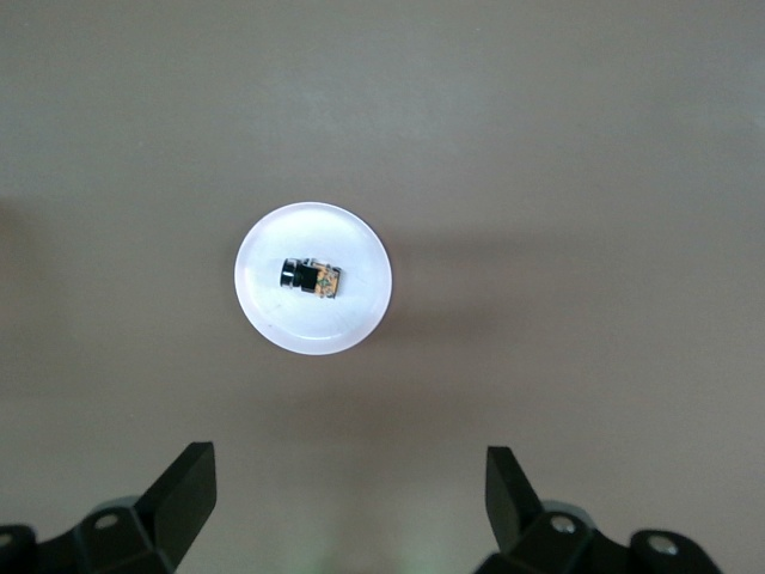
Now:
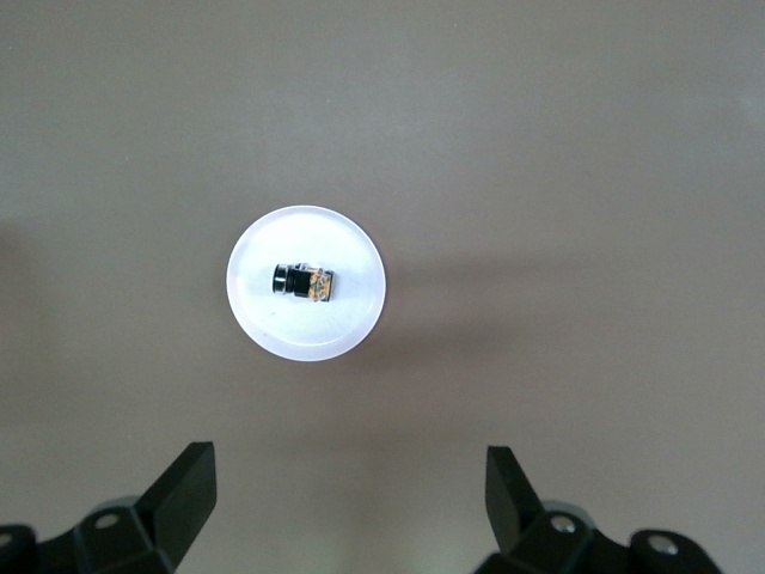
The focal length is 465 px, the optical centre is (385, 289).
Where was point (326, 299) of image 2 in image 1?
[332, 296]
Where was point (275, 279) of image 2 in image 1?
[283, 273]
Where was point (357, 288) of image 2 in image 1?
[363, 286]
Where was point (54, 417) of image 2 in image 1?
[59, 394]
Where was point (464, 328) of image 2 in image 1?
[466, 330]
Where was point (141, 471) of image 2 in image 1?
[143, 450]
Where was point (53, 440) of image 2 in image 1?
[58, 415]
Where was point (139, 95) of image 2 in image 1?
[155, 80]
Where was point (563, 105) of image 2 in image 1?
[580, 117]
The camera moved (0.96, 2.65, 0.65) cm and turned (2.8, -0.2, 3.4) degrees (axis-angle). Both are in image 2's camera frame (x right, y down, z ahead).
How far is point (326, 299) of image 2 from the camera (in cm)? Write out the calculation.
In image 1: (332, 296)
Lens distortion: small
With the camera's turn undone = (332, 296) rotated by (-2.8, 0.2, -3.4) degrees = (335, 322)
Shift in y = 322 − 299 = 23 px
Pixels from centre = 322 − 289 = 33 px
Depth = (focal length × move down − pixels from centre × move ahead) / shift = (465 × 2.65 − 33 × 0.65) / 23 = (1232.25 − 21.45) / 23 = 1210.8 / 23 = 52.6 cm
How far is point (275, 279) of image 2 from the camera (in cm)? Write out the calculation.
In image 1: (283, 273)
Lens distortion: small
With the camera's turn undone = (283, 273) rotated by (-2.8, 0.2, -3.4) degrees = (285, 302)
Shift in y = 302 − 279 = 23 px
Pixels from centre = 302 − 289 = 13 px
Depth = (focal length × move down − pixels from centre × move ahead) / shift = (465 × 2.65 − 13 × 0.65) / 23 = (1232.25 − 8.45) / 23 = 1223.8 / 23 = 53.2 cm
